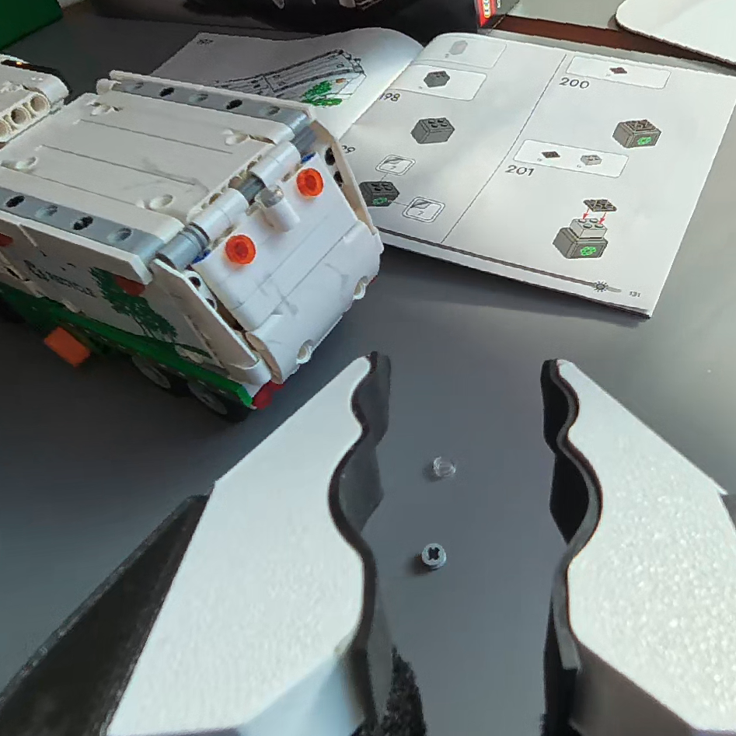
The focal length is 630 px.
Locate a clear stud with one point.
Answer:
(443, 466)

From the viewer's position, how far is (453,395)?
0.767 feet

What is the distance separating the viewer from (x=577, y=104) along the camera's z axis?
328 mm

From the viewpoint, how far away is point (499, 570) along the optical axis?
0.184 metres

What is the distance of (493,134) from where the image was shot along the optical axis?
0.330 meters

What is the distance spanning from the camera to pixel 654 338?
22.5 cm

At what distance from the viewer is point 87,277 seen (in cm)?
21.5

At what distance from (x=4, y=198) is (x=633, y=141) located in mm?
260

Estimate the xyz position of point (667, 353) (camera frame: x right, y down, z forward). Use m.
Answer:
(0.114, -0.005, 0.219)

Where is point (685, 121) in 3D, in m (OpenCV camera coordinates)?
(0.161, -0.121, 0.302)

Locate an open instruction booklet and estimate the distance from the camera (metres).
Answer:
[535,161], 0.310 metres

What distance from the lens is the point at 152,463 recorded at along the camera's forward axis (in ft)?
0.829

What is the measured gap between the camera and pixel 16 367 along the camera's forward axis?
1.028 feet
